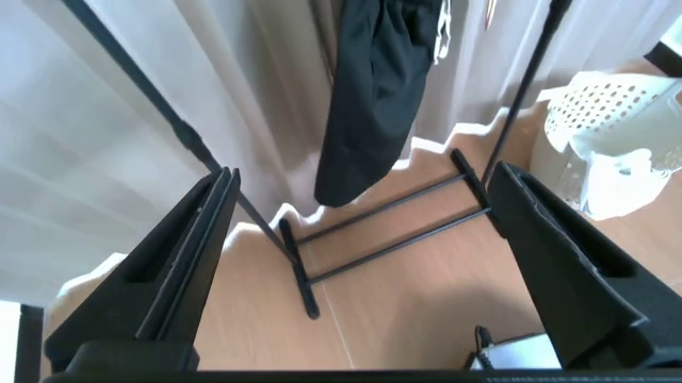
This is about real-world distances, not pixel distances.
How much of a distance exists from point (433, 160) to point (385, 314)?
0.63 metres

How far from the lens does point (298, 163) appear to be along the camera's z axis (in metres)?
1.20

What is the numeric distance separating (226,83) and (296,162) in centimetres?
40.7

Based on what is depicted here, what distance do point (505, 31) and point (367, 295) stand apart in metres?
0.94

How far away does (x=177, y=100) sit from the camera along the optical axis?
837 millimetres

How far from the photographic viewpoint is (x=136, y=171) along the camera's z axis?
1.02 m

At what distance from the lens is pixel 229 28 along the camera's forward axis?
2.390 ft

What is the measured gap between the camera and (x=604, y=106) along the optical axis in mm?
1208

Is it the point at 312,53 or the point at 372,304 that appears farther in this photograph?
the point at 372,304

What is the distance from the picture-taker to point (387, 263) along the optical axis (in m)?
1.27

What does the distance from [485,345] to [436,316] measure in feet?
0.62

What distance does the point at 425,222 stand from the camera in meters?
1.28

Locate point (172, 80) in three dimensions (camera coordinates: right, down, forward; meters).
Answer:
(-0.384, -0.254, 0.793)

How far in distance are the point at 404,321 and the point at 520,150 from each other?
79.7cm

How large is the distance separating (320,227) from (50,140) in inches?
34.33

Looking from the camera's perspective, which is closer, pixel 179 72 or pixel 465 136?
pixel 179 72

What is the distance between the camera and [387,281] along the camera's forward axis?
4.062ft

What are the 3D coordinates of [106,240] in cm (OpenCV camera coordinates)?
(-86.0, 18.9, 126.7)

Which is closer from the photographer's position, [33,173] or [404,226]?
[33,173]

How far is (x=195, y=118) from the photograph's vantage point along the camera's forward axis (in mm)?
903

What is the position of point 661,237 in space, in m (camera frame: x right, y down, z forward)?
(1.055, 0.158, 1.116)
